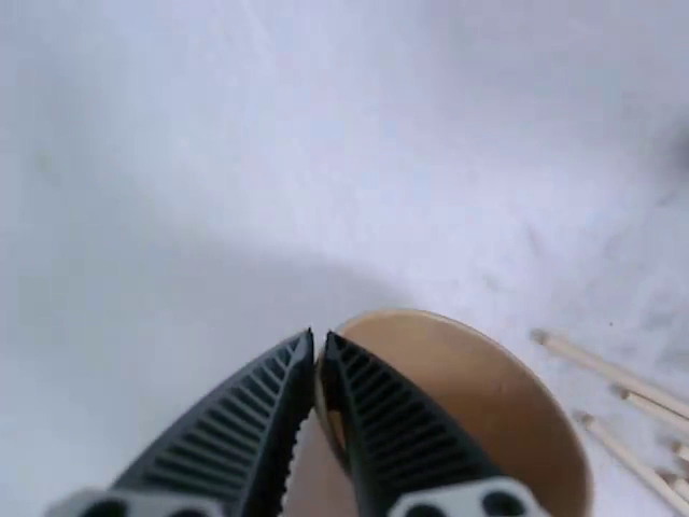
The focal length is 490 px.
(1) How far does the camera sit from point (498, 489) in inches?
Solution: 3.0 inches
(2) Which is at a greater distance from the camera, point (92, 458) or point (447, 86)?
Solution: Point (92, 458)
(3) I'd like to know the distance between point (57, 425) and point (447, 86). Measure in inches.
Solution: 8.5 inches
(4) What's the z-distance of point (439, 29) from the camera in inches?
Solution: 6.1 inches
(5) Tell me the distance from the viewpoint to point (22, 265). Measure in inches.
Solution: 7.8 inches
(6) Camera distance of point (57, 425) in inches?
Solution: 8.6 inches
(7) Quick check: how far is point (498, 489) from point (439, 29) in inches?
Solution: 5.2 inches
